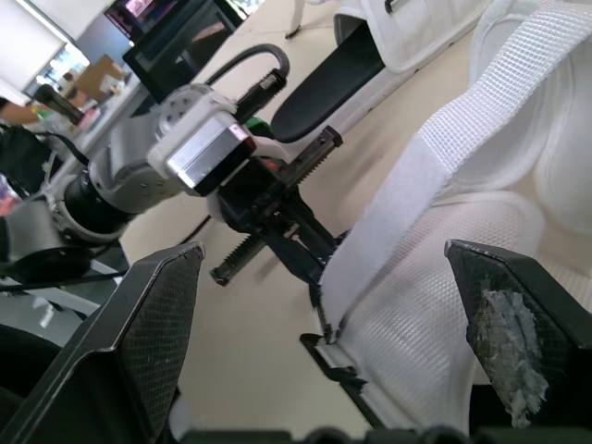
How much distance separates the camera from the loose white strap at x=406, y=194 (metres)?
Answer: 0.121
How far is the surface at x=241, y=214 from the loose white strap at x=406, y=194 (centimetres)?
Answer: 10.5
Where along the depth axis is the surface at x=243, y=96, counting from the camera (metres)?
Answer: 0.199
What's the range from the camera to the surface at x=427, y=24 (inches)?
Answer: 11.0
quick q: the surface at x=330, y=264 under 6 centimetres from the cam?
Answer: no
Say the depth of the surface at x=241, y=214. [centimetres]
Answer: 20.1
